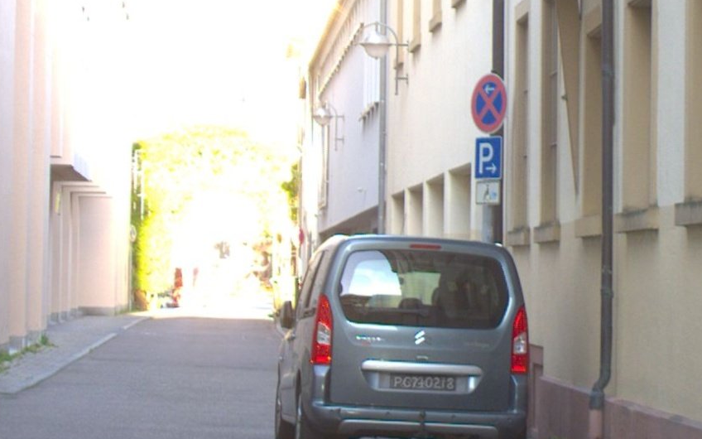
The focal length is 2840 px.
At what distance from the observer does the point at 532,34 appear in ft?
94.6

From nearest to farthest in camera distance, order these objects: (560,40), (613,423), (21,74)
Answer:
1. (613,423)
2. (560,40)
3. (21,74)

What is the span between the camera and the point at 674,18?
64.5 ft

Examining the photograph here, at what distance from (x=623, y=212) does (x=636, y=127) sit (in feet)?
6.41

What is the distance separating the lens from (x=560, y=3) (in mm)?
26144

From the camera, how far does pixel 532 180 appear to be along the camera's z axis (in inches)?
1124

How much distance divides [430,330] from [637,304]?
1.87 metres

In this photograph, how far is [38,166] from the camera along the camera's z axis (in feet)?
141

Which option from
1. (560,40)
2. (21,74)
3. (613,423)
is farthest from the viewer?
(21,74)

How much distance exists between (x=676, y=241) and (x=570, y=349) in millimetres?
6524

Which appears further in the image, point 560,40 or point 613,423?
point 560,40

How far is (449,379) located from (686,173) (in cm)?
377

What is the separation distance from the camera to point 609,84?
74.6 feet

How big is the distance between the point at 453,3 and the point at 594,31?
55.2ft

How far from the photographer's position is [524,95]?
27.9 m

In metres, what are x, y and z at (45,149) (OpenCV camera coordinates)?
(-5.07, -1.15, 47.30)

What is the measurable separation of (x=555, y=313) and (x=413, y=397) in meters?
4.82

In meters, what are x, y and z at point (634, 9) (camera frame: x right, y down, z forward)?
(2.05, -1.51, 20.48)

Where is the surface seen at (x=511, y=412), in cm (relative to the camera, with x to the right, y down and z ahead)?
(122, 146, 2166)

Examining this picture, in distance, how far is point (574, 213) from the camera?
25.5 m

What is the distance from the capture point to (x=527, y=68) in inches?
1133
